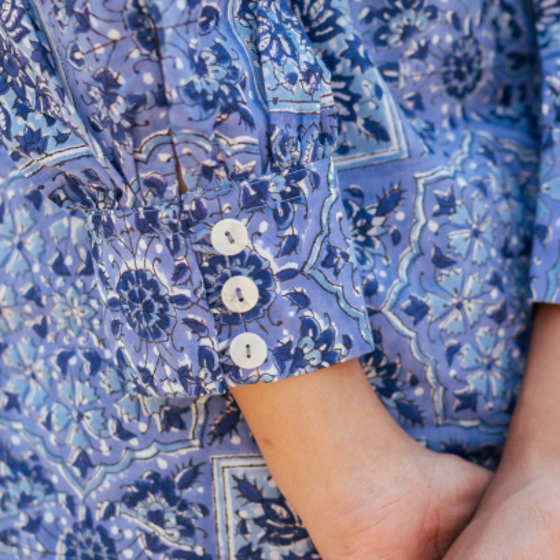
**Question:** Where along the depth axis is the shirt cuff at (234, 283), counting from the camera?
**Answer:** Roughly 50.1 cm

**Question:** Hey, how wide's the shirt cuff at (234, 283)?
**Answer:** Roughly 9.7 cm

